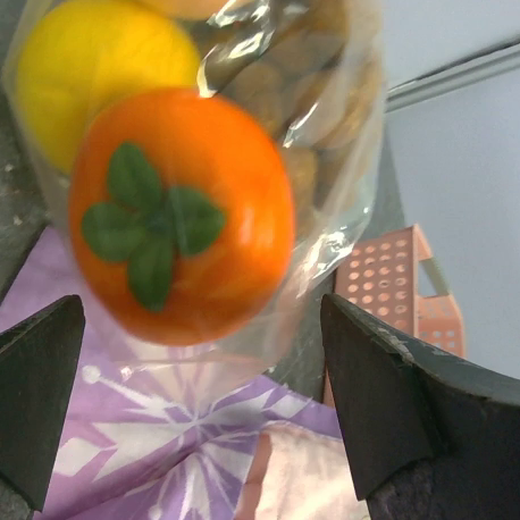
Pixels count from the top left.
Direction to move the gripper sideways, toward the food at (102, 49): left.
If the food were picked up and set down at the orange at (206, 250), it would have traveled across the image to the right.
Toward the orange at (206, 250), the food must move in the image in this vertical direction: down.
